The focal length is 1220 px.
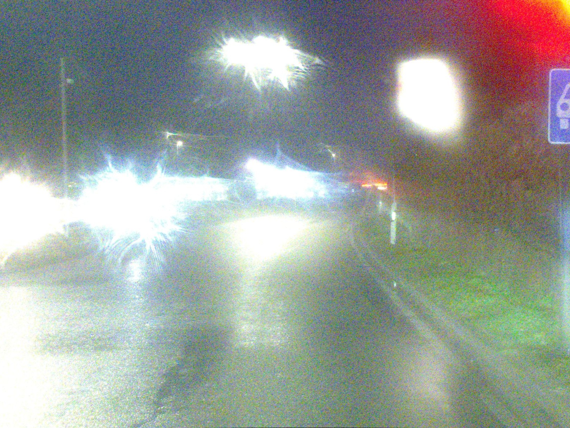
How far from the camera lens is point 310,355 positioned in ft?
36.0

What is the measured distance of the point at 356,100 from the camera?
24.4 m

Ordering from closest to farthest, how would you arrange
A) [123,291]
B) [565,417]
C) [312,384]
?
[565,417] < [312,384] < [123,291]

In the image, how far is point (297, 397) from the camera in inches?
355

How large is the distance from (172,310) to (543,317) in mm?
5161

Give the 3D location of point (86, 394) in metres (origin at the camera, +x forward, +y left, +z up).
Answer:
(9.03, 1.46, -1.32)

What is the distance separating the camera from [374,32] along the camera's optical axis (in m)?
24.3

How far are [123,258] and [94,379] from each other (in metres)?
17.0

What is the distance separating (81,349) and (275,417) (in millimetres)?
3780

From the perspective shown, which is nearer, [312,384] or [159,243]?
[312,384]

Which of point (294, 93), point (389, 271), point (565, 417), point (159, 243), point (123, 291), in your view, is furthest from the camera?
point (294, 93)

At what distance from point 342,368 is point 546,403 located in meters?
1.89

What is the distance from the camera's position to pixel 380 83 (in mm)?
24501

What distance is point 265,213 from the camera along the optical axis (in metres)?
70.8

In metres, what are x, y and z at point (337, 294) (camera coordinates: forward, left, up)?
(17.74, -0.77, -1.16)

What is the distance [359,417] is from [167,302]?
8299mm

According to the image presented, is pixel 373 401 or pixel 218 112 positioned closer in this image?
pixel 373 401

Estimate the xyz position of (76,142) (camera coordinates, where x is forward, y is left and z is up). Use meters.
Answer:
(34.04, 5.79, 1.99)

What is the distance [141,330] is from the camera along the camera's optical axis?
13.0 m

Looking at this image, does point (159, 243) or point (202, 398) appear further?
point (159, 243)

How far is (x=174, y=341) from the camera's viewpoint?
12.2 meters

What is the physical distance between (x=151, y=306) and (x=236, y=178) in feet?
180

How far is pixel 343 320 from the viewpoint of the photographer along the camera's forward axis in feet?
46.1
